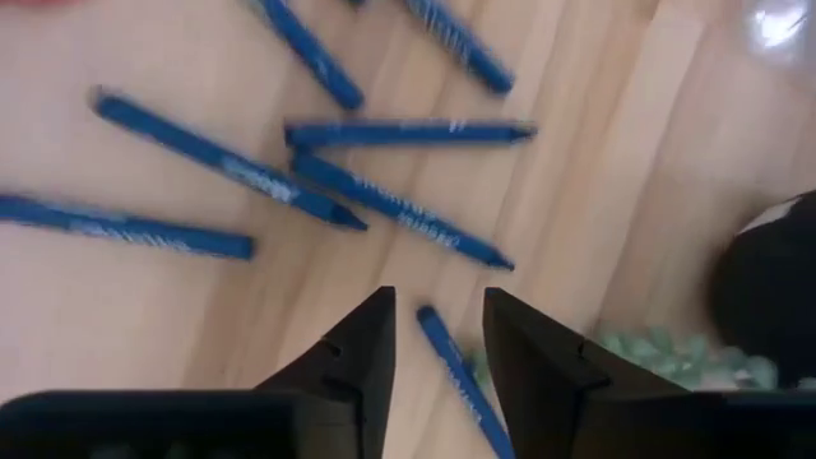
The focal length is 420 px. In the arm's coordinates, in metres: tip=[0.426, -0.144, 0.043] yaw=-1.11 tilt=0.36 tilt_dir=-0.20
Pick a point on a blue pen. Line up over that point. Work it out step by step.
Blue pen: at (83, 221)
Where the gripper would land: (408, 274)
Error right in the picture ≈ -0.100 m
Error up in the picture ≈ 0.021 m
Picture right, in the arm's axes = (cos(yaw), sin(yaw)) = (cos(-1.11), sin(-1.11)) = (0.445, -0.896)
Picture up, in the arm's axes = (-sin(yaw), cos(yaw)) = (0.896, 0.445)
Move = error right × picture right + error up × picture up = -0.100 × (0.445, -0.896) + 0.021 × (0.896, 0.445) = (-0.026, 0.099) m
Target = tip + move = (0.426, -0.144) + (-0.026, 0.099) = (0.400, -0.045) m
Distance to move = √((-0.026)² + 0.099²) = 0.102 m
Already lined up (within 0.02 m)? 0.102 ≥ 0.02, so no
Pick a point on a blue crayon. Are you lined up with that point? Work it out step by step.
Blue crayon: at (349, 185)
Where the gripper would land: (408, 274)
Error right in the picture ≈ -0.022 m
Error up in the picture ≈ 0.031 m
Picture right, in the arm's axes = (cos(yaw), sin(yaw)) = (cos(-1.11), sin(-1.11)) = (0.445, -0.896)
Picture up, in the arm's axes = (-sin(yaw), cos(yaw)) = (0.896, 0.445)
Move = error right × picture right + error up × picture up = -0.022 × (0.445, -0.896) + 0.031 × (0.896, 0.445) = (0.018, 0.034) m
Target = tip + move = (0.426, -0.144) + (0.018, 0.034) = (0.444, -0.110) m
Distance to move = √(0.018² + 0.034²) = 0.038 m
Lined up (within 0.02 m)? 0.038 ≥ 0.02, so no
